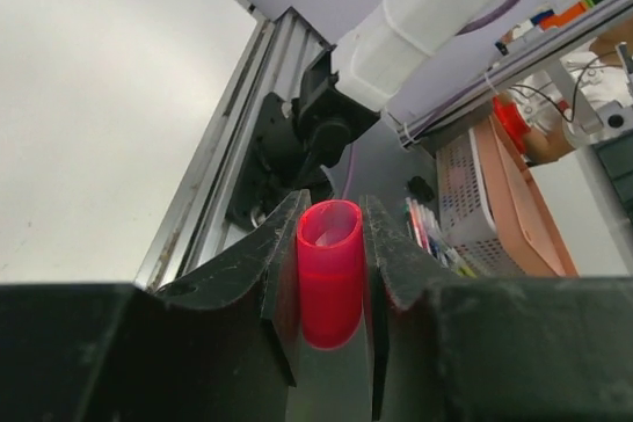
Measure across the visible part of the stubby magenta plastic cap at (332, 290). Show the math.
Actual size ≈ 3.9 cm
Edge pixels: (328, 201), (335, 346)
Size in pixels = sqrt((335 - 328)^2 + (346 - 201)^2) = 145 px
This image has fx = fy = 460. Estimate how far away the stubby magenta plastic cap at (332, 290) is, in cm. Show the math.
Distance from the camera = focal length * actual size / size in pixels = 460 * 3.9 / 145 = 12.4 cm
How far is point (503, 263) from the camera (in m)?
0.69
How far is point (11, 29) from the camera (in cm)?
34.6
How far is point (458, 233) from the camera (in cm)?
72.2
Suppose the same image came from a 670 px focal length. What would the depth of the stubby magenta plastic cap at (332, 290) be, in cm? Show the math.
Distance from the camera = focal length * actual size / size in pixels = 670 * 3.9 / 145 = 18.0 cm
